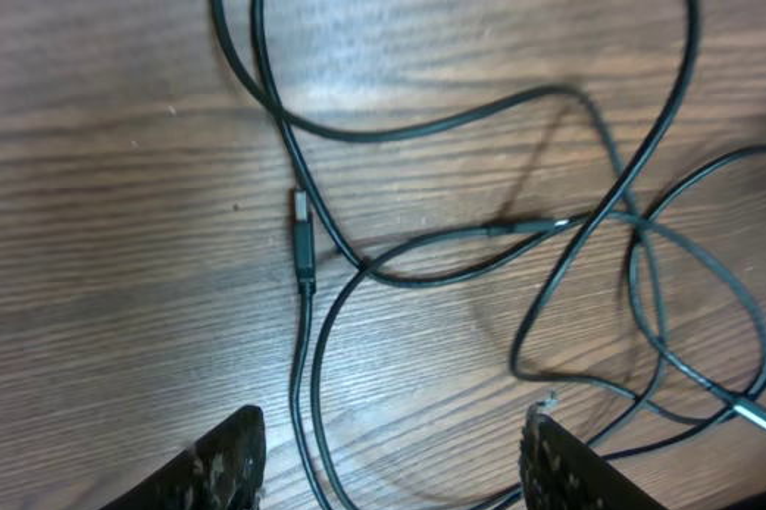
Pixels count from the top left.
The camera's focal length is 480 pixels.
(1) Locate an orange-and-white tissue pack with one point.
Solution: No orange-and-white tissue pack in view.
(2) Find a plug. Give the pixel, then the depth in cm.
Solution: (303, 241), 21 centimetres
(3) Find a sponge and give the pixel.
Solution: Not in the image.
